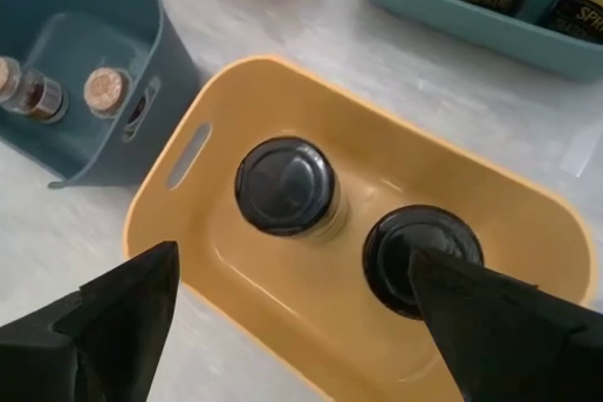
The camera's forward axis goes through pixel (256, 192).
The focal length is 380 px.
Input: Please determine the vector pointing from the gripper's fingertips to the dark-topped jar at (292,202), with components in inches along the camera axes (x right, y down, z forward).
Output: (0.1, -0.6, 1.9)
